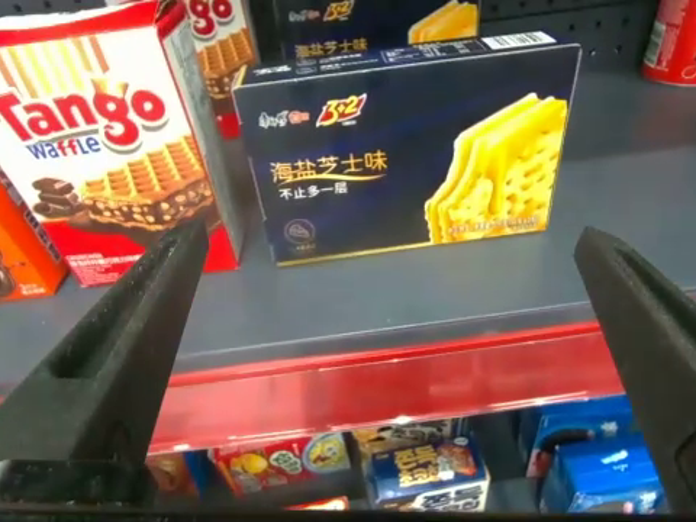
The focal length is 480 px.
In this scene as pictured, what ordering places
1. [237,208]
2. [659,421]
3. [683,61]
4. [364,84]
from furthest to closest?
[683,61] > [237,208] > [364,84] > [659,421]

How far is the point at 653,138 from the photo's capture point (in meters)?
0.320

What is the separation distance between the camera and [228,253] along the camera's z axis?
24.6cm

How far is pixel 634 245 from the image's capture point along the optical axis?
0.241 meters

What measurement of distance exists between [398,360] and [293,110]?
0.394 ft

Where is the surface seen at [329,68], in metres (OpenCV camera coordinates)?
(-0.008, -0.083, 0.207)

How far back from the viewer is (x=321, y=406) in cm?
21.9

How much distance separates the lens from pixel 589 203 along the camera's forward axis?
0.271 m

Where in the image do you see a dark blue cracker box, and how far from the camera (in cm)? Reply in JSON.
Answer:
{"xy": [413, 152], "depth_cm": 22.4}

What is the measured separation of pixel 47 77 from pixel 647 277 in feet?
0.713

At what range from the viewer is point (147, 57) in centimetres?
18.6

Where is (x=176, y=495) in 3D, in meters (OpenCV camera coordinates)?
(-0.201, 0.274, 0.551)

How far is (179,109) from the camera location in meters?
0.197

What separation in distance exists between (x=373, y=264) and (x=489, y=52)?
4.42 inches

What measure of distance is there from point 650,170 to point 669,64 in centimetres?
14.9

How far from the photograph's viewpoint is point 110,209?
0.220 metres

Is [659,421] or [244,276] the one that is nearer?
[659,421]

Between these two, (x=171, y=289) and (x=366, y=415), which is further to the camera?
(x=366, y=415)
